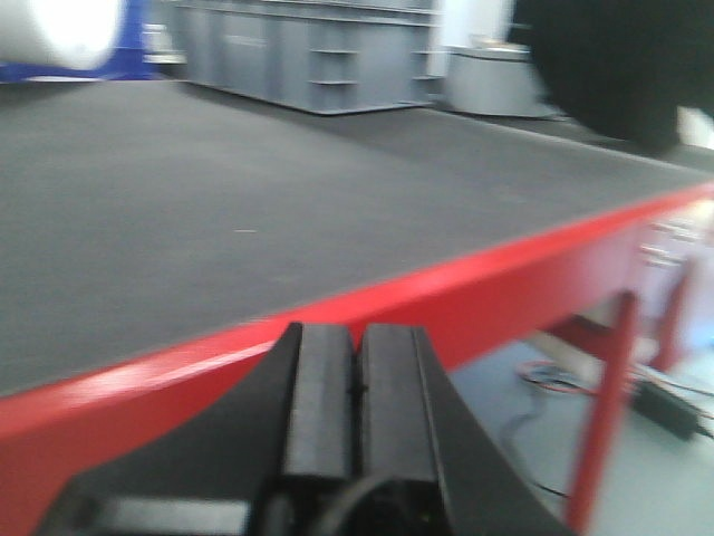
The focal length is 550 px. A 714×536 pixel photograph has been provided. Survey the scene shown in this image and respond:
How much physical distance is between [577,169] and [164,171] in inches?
24.70

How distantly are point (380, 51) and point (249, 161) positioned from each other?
586mm

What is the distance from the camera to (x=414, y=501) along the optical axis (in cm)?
6.8

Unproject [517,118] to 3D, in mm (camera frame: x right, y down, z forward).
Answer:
(406, -291, 1321)

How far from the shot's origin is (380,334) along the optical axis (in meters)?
0.108

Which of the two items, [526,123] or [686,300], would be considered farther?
[526,123]

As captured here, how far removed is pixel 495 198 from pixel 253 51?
741 mm

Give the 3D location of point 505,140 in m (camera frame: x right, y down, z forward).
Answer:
(0.307, -0.194, 1.066)

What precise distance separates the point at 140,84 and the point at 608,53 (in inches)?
45.47

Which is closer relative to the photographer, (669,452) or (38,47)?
(38,47)

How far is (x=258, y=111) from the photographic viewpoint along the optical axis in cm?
124.0

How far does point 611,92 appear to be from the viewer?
1.027 meters

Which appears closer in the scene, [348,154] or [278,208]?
[278,208]

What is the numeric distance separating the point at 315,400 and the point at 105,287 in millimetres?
372

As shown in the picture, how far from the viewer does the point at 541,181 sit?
31.53 inches

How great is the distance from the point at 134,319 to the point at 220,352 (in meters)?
0.096

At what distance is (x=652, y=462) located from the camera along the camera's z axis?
53.83 inches

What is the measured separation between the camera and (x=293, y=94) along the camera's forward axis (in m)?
1.166

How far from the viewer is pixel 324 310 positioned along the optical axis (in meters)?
0.405

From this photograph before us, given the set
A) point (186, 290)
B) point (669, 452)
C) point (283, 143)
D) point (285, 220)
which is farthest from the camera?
point (669, 452)

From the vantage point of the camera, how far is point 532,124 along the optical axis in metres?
1.269

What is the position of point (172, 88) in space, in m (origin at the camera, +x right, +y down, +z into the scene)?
(-0.482, -0.422, 1.538)

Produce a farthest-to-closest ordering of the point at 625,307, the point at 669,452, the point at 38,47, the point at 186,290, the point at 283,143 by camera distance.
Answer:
the point at 669,452 → the point at 38,47 → the point at 283,143 → the point at 625,307 → the point at 186,290
